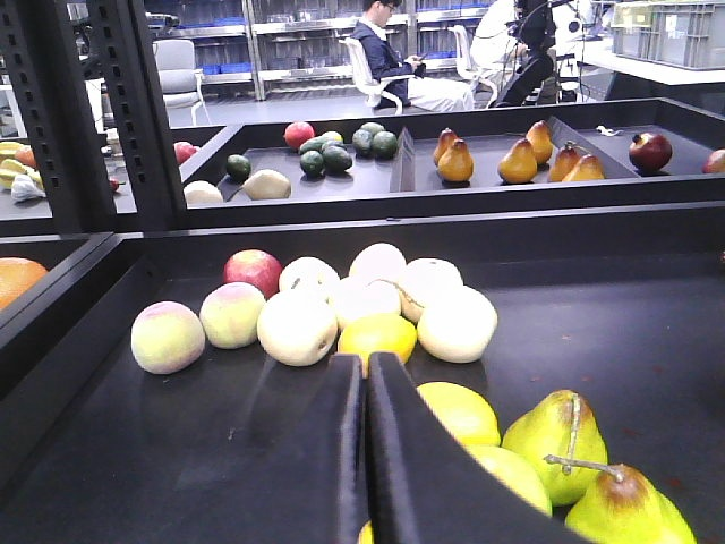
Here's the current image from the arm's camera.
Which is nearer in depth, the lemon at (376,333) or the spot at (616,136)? the lemon at (376,333)
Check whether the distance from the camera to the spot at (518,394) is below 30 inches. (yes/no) yes
